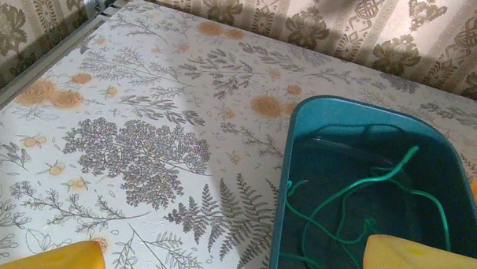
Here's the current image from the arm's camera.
[request] Which way should I jog the tool to line it up with the teal bin at [341, 141], left or right?
(A) right
(B) left
[reply] (A)
[request] How far ahead along the tool axis is the teal bin at [341, 141] from the TCP?
(A) 24.6 centimeters
(B) 35.5 centimeters
(C) 11.9 centimeters
(D) 17.1 centimeters
[reply] (A)
